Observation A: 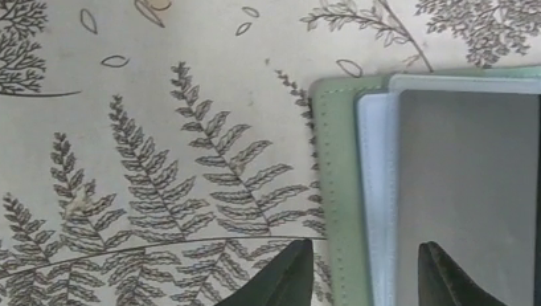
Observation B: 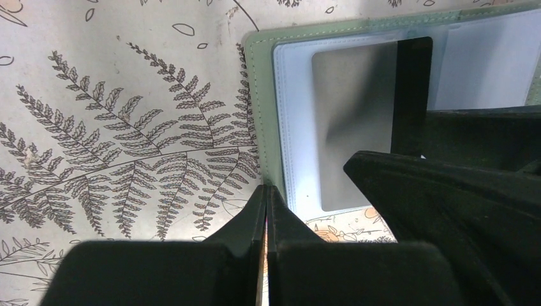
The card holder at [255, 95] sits 13 centimetres from the camera.
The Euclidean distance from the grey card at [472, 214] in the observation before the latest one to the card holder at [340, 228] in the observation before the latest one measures 5 centimetres.
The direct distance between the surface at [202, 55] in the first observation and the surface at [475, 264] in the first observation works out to 11 centimetres.
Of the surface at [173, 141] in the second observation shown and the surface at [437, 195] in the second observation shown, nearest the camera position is the surface at [437, 195] in the second observation shown.
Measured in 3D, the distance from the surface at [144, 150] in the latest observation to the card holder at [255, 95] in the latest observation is 6 centimetres.
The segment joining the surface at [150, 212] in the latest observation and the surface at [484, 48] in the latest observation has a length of 19 centimetres.
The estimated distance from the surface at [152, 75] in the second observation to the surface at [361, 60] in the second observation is 10 centimetres.
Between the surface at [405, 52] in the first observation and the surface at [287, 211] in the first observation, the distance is 6 centimetres.
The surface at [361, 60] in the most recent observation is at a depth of 13 centimetres.
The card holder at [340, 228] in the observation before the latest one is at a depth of 17 centimetres.
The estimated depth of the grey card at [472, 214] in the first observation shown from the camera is 18 centimetres.
